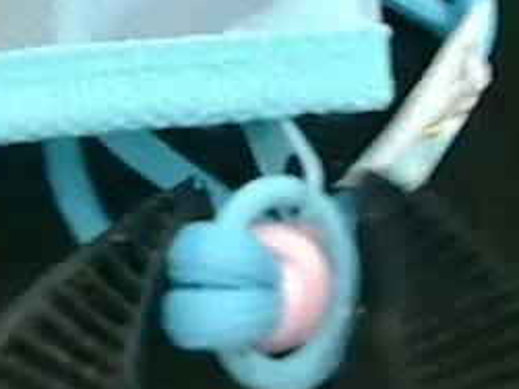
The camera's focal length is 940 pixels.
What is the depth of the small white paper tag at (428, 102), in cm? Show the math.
True span ≈ 1.0 cm
Edge pixels: (411, 89), (461, 126)
Span in the image = sqrt((461 - 411)^2 + (126 - 89)^2) = 62 px
Distance = focal length * true span / span in the image = 940 * 1.0 / 62 = 15.2 cm
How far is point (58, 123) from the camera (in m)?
0.12
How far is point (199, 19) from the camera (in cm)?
14.3
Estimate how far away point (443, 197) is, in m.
0.16
